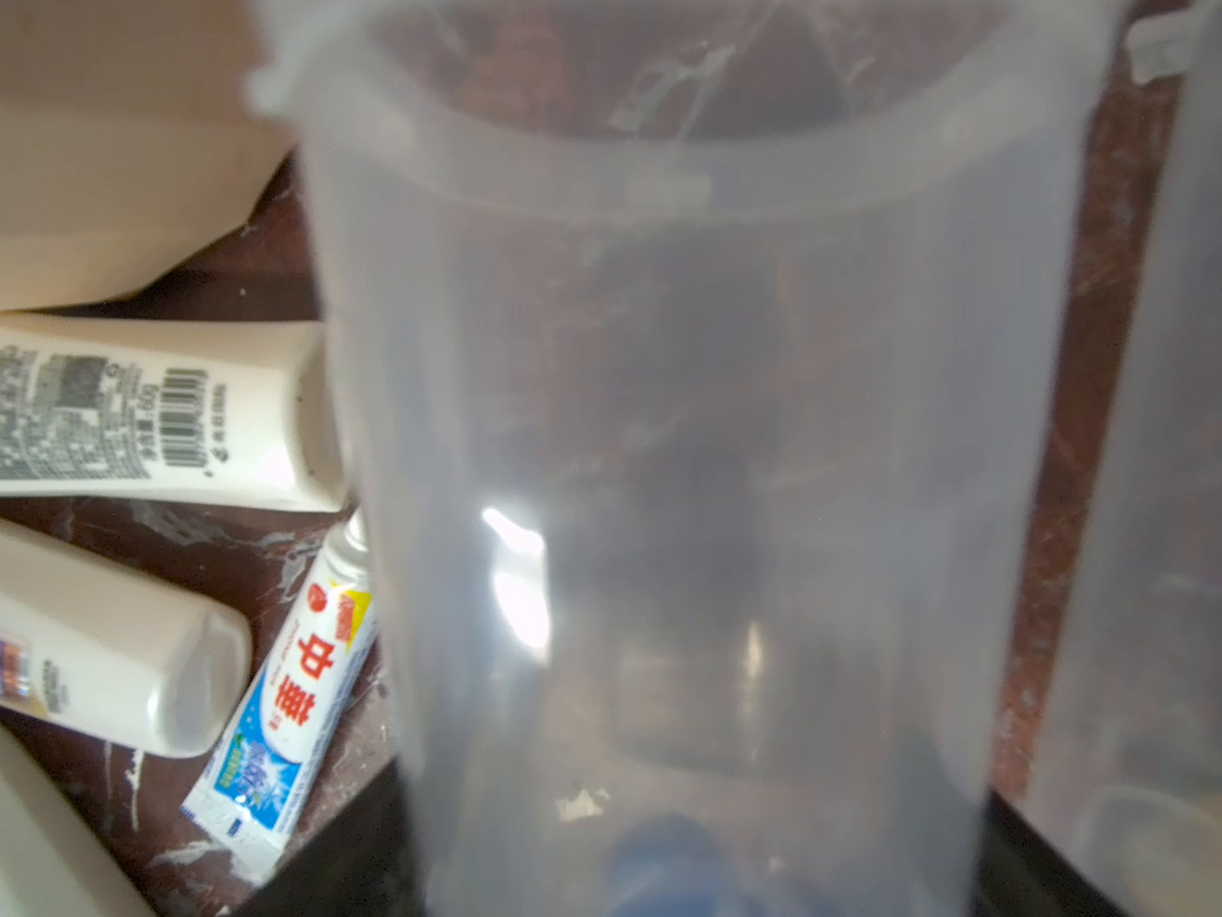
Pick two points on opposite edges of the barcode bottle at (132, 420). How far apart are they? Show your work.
Physical span ≈ 3.6 cm
Endpoints: (131, 498), (135, 320)
Apparent span = √((135 - 131)² + (498 - 320)²) = 178 px
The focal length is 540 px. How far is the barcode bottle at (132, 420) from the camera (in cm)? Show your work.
Depth = focal length × physical span / apparent span = 540 × 3.6 / 178 = 10.9 cm
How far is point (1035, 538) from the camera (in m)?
0.117
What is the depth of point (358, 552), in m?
0.120
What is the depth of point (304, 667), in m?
0.125
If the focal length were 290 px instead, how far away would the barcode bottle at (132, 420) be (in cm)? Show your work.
Depth = focal length × physical span / apparent span = 290 × 3.6 / 178 = 5.9 cm
